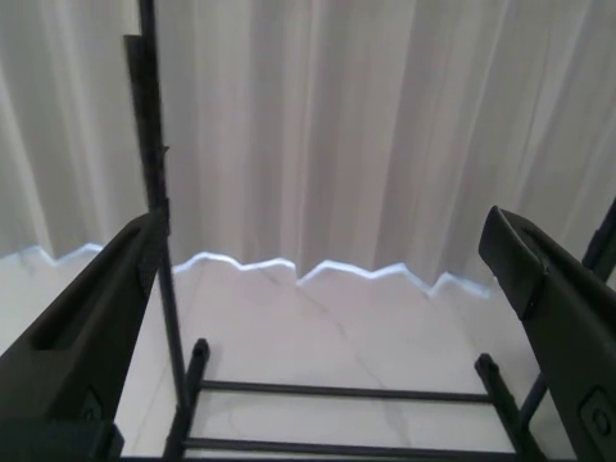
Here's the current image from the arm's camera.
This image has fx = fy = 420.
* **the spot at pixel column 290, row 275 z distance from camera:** 4 feet
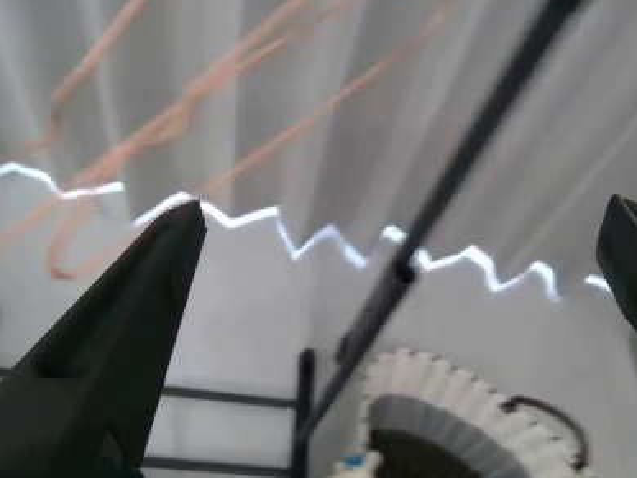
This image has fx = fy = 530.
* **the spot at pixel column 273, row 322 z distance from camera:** 4 feet
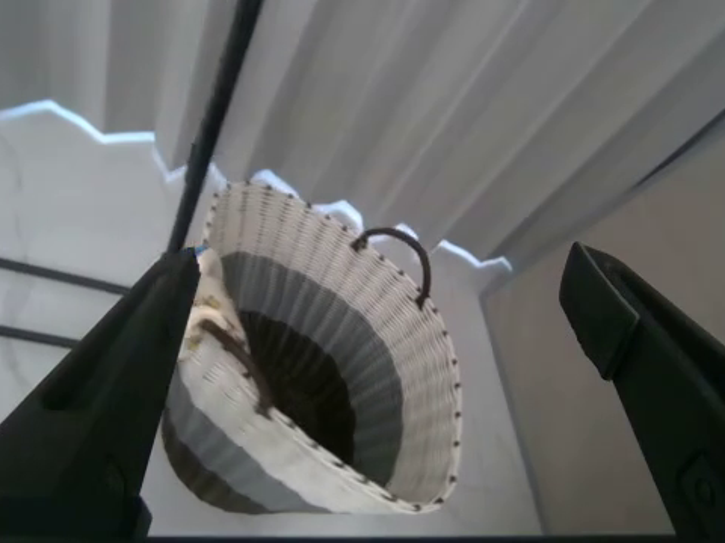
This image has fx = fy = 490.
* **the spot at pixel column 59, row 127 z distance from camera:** 4 feet
